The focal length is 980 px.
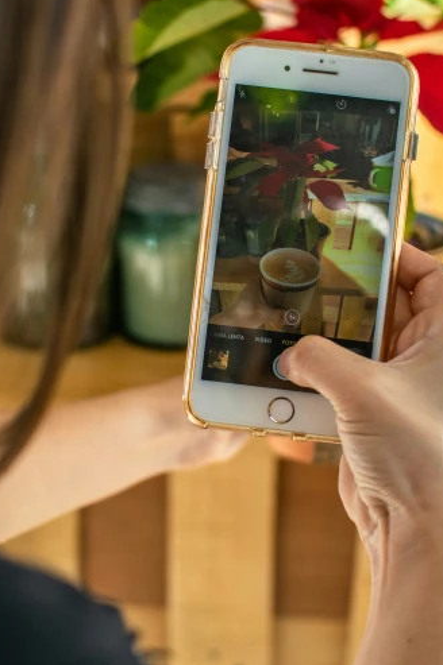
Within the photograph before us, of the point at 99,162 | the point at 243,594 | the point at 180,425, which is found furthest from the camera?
the point at 243,594

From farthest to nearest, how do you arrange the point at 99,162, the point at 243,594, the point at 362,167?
1. the point at 243,594
2. the point at 362,167
3. the point at 99,162

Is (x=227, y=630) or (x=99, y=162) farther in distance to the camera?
(x=227, y=630)

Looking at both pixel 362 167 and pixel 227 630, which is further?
pixel 227 630

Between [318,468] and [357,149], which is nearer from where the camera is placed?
[357,149]

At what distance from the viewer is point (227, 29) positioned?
0.62m

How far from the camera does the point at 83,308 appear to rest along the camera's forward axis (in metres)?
0.39

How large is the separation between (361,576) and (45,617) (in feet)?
1.57

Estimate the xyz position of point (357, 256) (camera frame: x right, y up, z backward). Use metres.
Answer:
(0.08, 0.04, -0.55)

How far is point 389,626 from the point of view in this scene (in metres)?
0.45

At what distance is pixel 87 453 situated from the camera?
0.66 metres

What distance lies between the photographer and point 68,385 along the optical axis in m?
0.70

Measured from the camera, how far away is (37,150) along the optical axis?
34 centimetres

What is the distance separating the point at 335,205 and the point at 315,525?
316 mm

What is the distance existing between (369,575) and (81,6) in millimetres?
550

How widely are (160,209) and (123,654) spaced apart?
398 mm

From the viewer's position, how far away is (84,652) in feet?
1.03

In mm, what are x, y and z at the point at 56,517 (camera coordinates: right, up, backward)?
(-121, -135, -720)

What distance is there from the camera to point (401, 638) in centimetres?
44

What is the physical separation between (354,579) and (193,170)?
336 millimetres

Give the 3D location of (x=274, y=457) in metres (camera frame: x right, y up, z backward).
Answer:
(0.04, -0.09, -0.74)

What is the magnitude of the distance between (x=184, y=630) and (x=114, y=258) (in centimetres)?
31

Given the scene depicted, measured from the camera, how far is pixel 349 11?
0.59 metres
